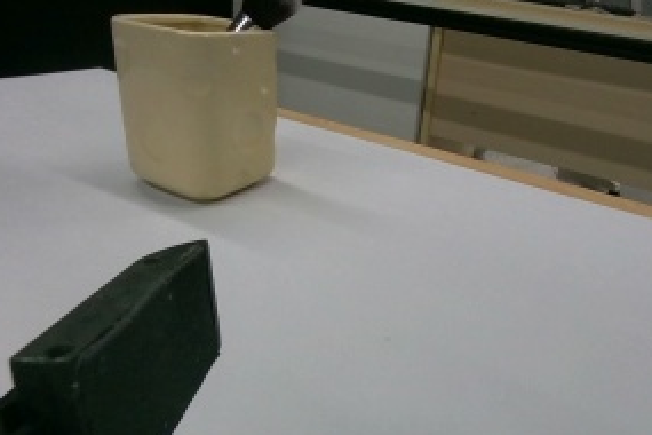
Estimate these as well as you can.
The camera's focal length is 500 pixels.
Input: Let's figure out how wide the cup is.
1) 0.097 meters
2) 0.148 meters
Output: 1
